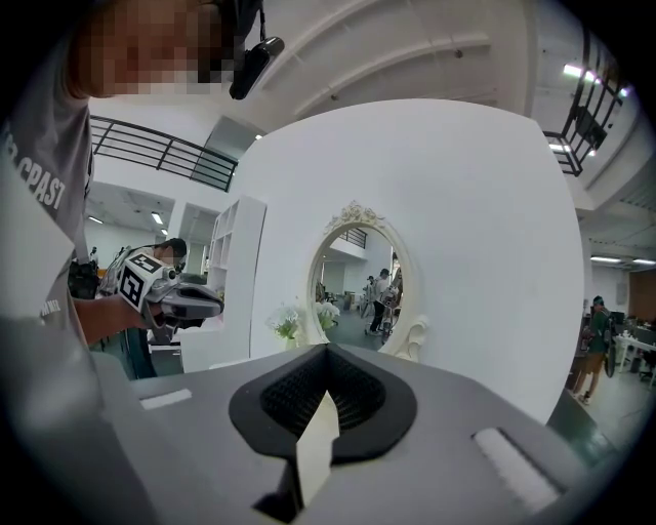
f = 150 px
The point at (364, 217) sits 0.61 metres from the camera.
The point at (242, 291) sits 1.24 metres from the camera.
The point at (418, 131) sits 0.53 metres from the camera.
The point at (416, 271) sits 0.49 metres from the camera.
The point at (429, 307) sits 0.46 metres from the camera.
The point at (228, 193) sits 2.80 metres from the camera.
